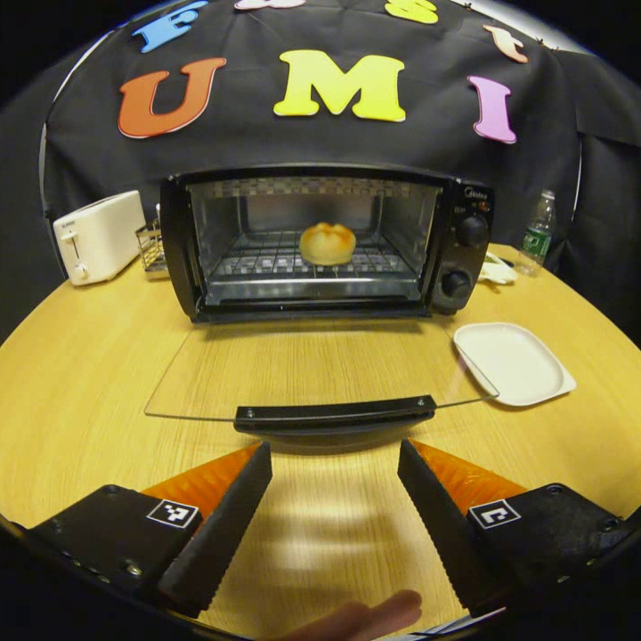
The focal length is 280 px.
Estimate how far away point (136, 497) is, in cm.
6.3
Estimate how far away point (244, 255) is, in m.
0.364
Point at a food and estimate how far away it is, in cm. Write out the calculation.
Pixel: (326, 239)
Endpoints: (299, 244), (355, 244)
Apparent size = 355 - 299 = 56 px
Actual size ≈ 6.7 cm
Distance = focal length * actual size / apparent size = 280 * 6.7 / 56 = 33.5 cm
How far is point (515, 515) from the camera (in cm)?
5.7
